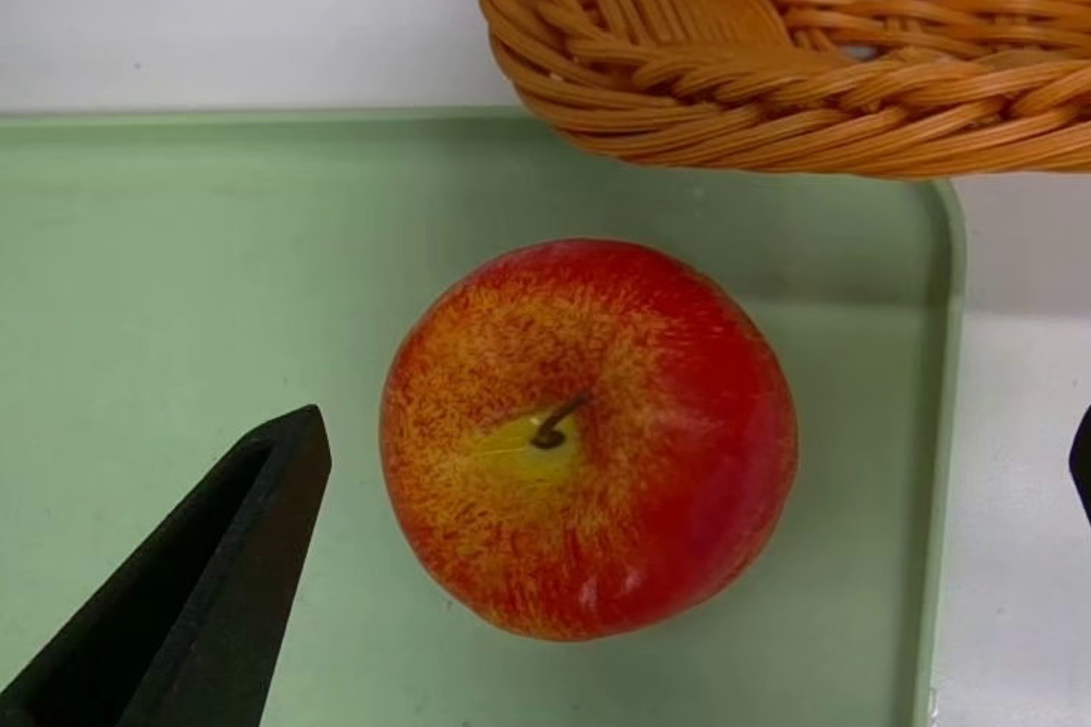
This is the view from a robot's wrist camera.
Q1. Guess how far the apple at (588, 422) is from the lens.
A1. 6.6 in.

Q2. What's the apple at (588, 422)'s width?
A2. 2.9 in.

